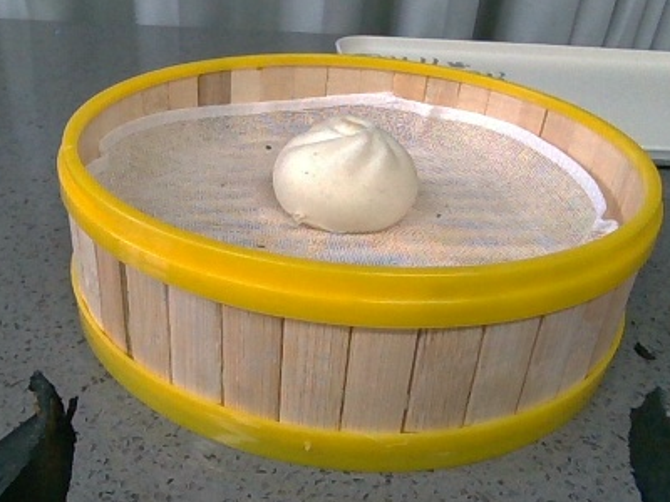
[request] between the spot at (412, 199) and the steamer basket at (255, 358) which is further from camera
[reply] Farther: the spot at (412, 199)
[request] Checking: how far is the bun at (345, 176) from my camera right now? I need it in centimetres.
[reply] It's roughly 25.8 centimetres from the lens.
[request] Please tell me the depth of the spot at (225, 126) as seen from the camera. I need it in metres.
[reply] Estimated at 0.339 metres.
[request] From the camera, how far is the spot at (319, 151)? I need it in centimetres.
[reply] 26.2 centimetres or so.
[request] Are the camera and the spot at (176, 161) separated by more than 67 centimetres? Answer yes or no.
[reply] No.
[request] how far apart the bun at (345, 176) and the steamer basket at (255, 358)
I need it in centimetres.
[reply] About 10.0 centimetres.
